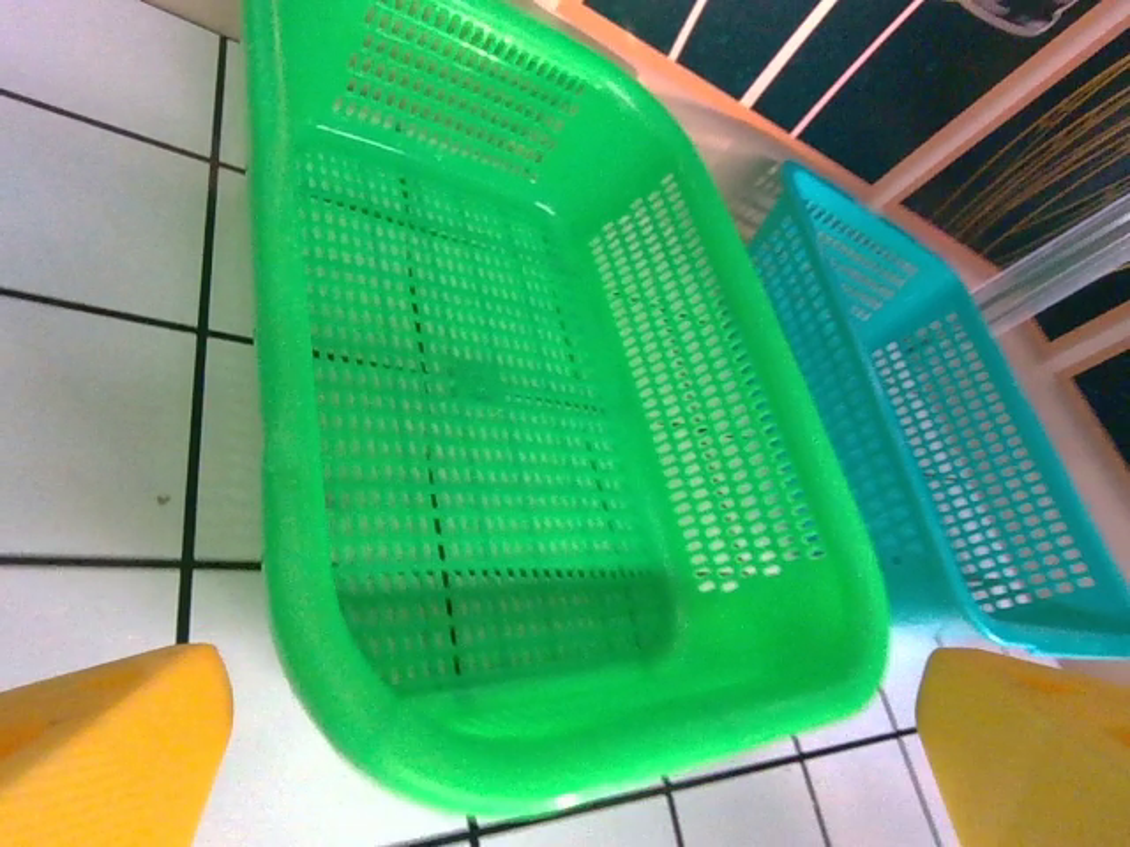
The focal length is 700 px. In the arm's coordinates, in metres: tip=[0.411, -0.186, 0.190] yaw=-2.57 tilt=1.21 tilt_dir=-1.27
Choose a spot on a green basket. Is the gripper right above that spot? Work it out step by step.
Green basket: at (571, 556)
Spot straight below the gripper: (219, 832)
Gap right in the image ≈ 0.125 m
Gap up in the image ≈ 0.128 m
Image right, in the arm's axes = (cos(yaw), sin(yaw)) = (cos(-2.57), sin(-2.57)) = (-0.841, -0.541)
Image up, in the arm's axes = (-sin(yaw), cos(yaw)) = (0.541, -0.841)
Move = gap right × image right + gap up × image up = 0.125 × (-0.841, -0.541) + 0.128 × (0.541, -0.841) = (-0.036, -0.175) m
Goal = tip + move = (0.411, -0.186) + (-0.036, -0.175) = (0.375, -0.361) m
Distance to move = √((-0.036)² + (-0.175)²) = 0.179 m
Lined up (within 0.02 m)? 0.179 ≥ 0.02, so no
